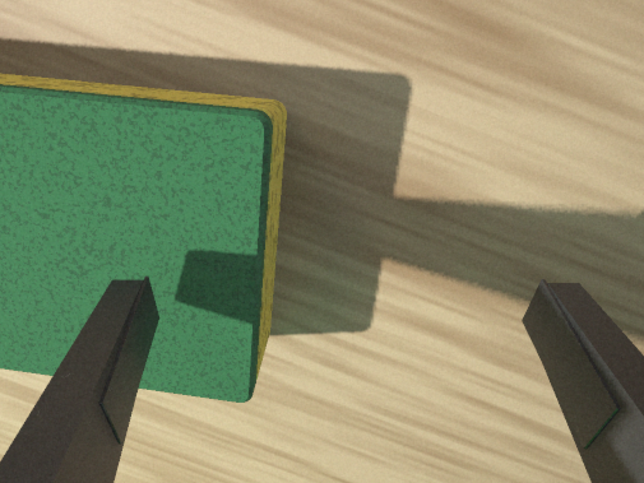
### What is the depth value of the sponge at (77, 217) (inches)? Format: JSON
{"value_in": 3.9}

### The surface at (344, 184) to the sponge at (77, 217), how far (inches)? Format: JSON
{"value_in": 2.6}

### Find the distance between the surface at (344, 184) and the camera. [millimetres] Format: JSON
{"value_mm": 127}

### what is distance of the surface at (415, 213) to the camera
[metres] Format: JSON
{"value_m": 0.129}

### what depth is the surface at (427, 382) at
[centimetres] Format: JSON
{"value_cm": 14.9}

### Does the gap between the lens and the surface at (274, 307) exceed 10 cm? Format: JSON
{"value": true}

